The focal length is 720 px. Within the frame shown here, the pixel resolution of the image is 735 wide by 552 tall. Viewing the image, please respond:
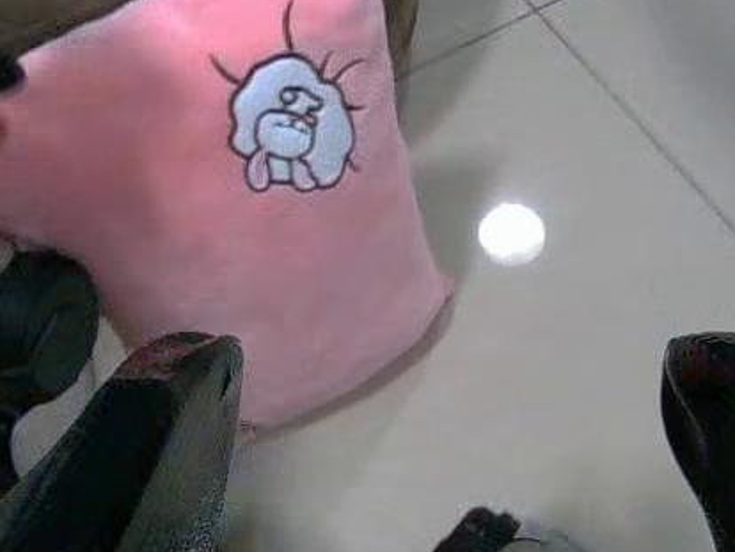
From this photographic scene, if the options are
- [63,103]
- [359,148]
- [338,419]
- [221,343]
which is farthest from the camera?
[338,419]

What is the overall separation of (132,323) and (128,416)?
389 mm

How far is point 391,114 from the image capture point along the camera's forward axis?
43.6cm

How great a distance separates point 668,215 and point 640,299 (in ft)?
0.312

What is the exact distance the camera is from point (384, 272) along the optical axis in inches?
19.62

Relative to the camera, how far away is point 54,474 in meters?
0.064

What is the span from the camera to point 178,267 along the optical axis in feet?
1.340

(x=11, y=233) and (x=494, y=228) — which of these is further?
(x=494, y=228)

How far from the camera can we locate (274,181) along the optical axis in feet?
1.296

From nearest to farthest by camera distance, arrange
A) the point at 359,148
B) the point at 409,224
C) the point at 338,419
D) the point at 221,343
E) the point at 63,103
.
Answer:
the point at 221,343
the point at 63,103
the point at 359,148
the point at 409,224
the point at 338,419

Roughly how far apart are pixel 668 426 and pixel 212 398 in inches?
2.62

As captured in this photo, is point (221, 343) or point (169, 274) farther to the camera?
point (169, 274)

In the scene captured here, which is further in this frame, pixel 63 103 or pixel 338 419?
pixel 338 419

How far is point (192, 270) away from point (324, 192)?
0.086 meters

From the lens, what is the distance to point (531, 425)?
60.6 centimetres

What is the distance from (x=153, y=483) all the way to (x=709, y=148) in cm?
75.4

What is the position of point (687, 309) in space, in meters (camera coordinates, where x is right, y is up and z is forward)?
(0.286, -0.030, 0.635)

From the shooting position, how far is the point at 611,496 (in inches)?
22.65

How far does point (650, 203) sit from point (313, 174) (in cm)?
41.4

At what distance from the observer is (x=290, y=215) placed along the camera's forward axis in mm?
412

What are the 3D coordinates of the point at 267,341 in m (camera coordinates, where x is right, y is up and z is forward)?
(-0.065, -0.043, 0.470)

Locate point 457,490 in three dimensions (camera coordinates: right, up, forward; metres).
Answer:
(0.073, -0.177, 0.589)

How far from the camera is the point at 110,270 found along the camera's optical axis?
16.02 inches
